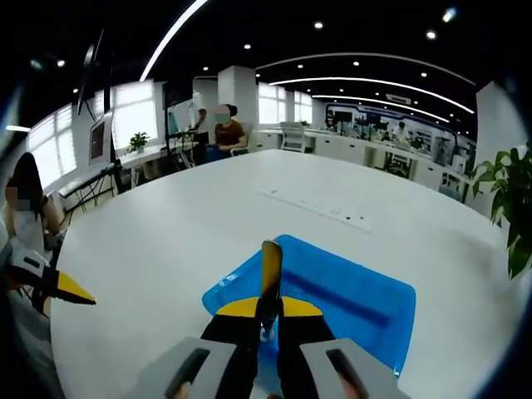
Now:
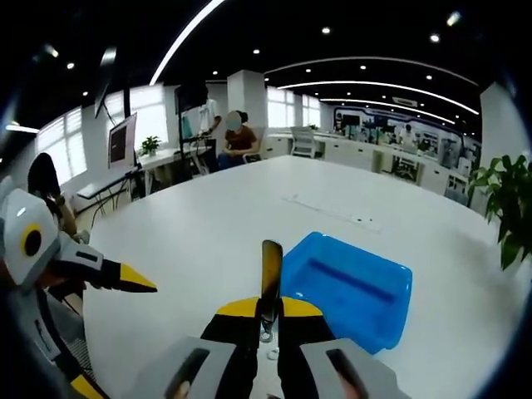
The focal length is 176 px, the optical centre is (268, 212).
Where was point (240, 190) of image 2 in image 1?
[215, 185]
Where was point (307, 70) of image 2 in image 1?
[299, 66]
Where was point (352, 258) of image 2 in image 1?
[333, 270]
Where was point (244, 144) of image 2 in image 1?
[232, 138]
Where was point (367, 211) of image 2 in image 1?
[358, 208]
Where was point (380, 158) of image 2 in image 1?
[372, 154]
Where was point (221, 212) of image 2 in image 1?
[189, 209]
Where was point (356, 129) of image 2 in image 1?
[348, 125]
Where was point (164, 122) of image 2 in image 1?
[153, 118]
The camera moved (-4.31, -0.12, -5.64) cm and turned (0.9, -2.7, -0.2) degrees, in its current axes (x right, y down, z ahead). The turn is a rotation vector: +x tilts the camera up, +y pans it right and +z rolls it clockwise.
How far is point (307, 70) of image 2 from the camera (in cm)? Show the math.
In image 1: (299, 66)
Lens distortion: too large to triangulate
Depth ≈ 310.0 cm
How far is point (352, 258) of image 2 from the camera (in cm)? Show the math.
In image 1: (333, 270)
Lens distortion: too large to triangulate
Depth ≈ 22.8 cm
